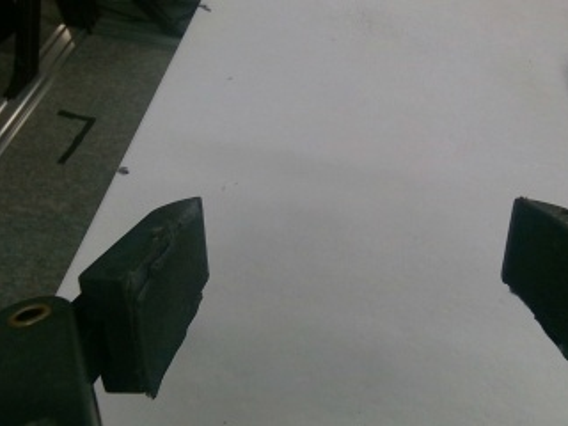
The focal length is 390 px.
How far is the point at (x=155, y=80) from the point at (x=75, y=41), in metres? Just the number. 0.291
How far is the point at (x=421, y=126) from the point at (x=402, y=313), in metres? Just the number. 0.102
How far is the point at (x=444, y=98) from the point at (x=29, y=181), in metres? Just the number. 0.994
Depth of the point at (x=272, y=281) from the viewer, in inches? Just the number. 5.6
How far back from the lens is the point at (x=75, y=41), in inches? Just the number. 47.7
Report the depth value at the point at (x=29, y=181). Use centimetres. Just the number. 93.8
